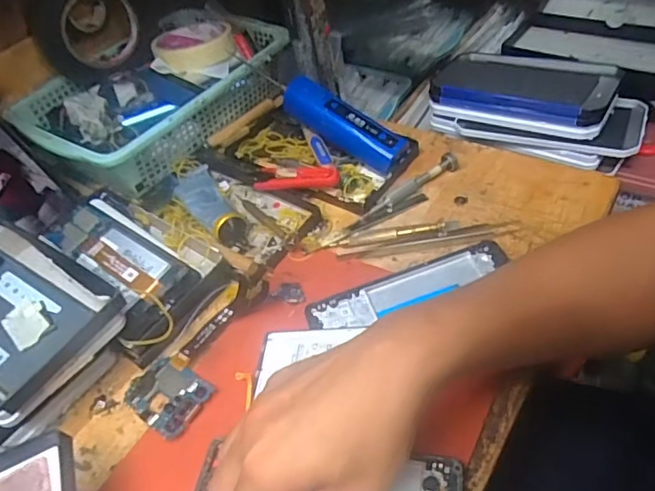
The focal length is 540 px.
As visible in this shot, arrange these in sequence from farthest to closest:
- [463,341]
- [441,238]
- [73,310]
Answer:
[441,238] > [73,310] > [463,341]

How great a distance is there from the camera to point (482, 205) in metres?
0.477

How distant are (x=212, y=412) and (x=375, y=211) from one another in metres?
0.221

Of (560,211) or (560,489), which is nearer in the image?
(560,211)

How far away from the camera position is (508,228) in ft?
1.474

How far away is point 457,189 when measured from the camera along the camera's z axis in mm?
493

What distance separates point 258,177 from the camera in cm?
51.5

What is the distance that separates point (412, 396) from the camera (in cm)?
26.2

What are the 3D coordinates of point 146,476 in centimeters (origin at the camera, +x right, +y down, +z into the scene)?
(-11.8, 15.1, 36.0)

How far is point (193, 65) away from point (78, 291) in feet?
0.956

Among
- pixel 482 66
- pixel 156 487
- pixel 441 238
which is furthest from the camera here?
pixel 482 66

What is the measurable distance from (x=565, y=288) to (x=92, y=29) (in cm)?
54.6

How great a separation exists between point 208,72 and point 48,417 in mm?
369

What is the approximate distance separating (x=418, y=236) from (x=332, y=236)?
7.5cm

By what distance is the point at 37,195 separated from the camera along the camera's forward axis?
505 millimetres

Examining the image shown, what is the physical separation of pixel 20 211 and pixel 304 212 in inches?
9.89

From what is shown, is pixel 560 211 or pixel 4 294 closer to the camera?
pixel 4 294

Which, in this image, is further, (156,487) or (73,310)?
(73,310)

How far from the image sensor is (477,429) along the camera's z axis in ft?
1.119

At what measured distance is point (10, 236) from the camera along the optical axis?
0.450 m

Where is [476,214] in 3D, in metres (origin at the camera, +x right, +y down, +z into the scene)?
(0.131, -0.027, 0.470)

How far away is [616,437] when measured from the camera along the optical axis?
515 mm

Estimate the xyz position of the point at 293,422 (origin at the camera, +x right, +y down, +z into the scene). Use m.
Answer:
(-0.017, 0.087, 0.268)
